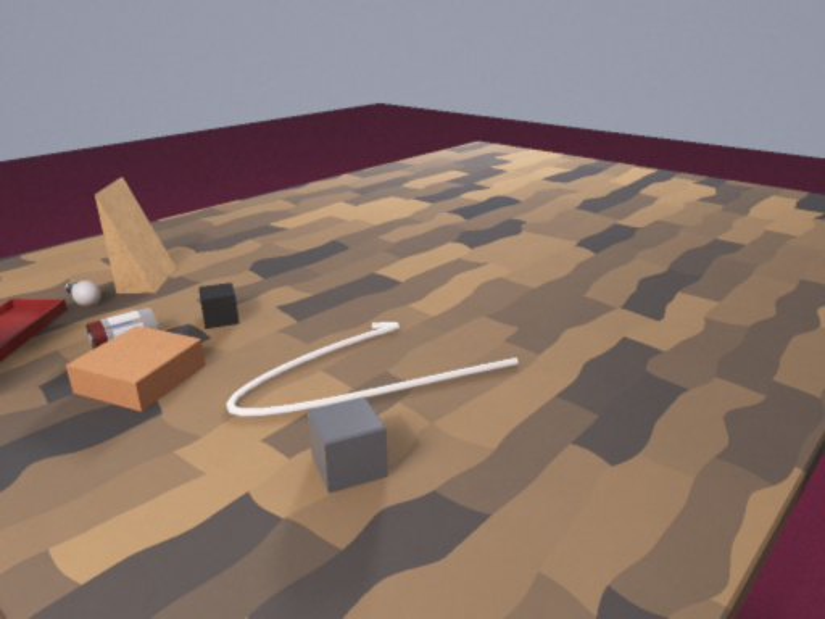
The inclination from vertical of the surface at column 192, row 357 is 1°.
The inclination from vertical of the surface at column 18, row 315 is 89°.
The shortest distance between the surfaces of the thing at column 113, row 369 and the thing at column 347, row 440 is 0.137m.
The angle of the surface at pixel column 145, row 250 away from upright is 21°.
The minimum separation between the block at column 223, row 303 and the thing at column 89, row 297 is 0.107m.
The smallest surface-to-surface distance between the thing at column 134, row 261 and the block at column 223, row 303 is 0.083m.
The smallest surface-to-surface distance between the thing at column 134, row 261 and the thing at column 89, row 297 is 0.019m.
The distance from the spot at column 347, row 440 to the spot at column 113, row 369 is 0.201m.
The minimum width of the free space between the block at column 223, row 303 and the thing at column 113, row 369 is 0.052m.
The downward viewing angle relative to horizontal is 25°.
